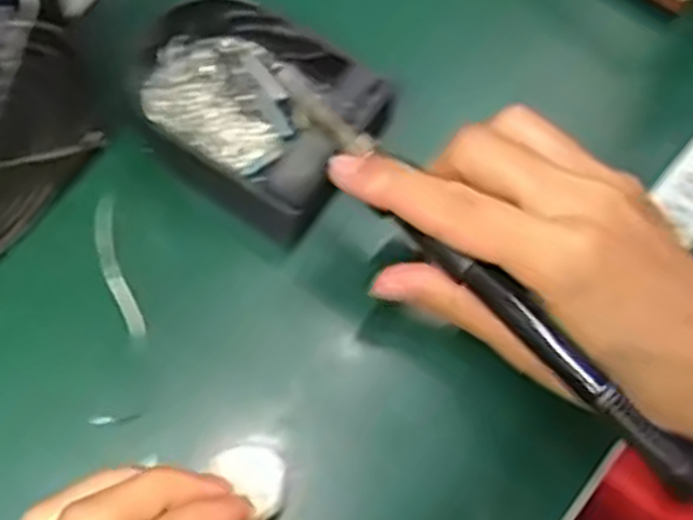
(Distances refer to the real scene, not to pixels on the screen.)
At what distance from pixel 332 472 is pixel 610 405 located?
106 mm

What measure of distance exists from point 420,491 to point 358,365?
53 millimetres

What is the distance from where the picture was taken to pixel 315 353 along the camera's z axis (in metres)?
0.35

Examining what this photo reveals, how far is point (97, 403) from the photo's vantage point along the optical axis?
327mm

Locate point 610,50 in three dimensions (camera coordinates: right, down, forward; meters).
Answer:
(0.126, -0.100, 0.444)

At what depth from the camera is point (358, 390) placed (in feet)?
1.12

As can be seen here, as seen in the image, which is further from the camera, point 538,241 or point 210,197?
point 210,197

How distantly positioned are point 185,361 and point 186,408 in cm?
1.8

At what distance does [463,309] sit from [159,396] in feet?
0.39

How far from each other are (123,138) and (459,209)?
0.507ft

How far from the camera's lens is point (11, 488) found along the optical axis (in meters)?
0.31

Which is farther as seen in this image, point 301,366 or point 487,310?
point 301,366

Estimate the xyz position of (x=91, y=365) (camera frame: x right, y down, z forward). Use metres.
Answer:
(-0.098, 0.041, 0.331)

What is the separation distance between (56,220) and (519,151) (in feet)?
0.61

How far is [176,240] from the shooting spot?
1.162 ft

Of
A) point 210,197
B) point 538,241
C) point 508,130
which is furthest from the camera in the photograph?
point 210,197

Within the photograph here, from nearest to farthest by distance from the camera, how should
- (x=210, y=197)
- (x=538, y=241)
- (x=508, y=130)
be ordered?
(x=538, y=241) < (x=508, y=130) < (x=210, y=197)

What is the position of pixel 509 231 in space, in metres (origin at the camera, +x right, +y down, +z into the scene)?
(0.053, -0.009, 0.295)

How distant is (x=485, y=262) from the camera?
0.995 feet

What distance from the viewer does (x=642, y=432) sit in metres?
0.29

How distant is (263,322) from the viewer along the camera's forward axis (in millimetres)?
349

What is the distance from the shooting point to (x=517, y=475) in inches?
13.15
